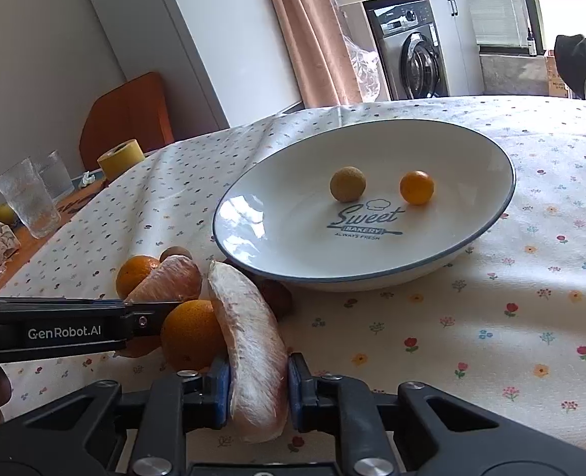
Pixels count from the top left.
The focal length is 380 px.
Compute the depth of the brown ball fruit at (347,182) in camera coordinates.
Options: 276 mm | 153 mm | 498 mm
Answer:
276 mm
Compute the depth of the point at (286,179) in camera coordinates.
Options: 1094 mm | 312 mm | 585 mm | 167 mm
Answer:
312 mm
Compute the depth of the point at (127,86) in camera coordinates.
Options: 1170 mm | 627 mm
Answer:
1170 mm
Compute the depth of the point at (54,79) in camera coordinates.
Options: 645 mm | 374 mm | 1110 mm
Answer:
1110 mm
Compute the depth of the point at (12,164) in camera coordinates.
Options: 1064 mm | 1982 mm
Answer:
1064 mm
